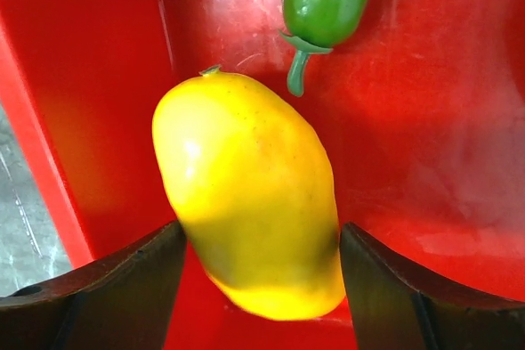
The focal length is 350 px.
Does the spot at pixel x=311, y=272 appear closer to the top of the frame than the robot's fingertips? no
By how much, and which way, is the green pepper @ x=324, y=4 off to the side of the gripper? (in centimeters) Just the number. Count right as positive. 2.2
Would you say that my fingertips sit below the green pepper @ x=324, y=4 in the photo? yes
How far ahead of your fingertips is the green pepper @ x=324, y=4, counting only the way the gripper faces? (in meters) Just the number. 0.035
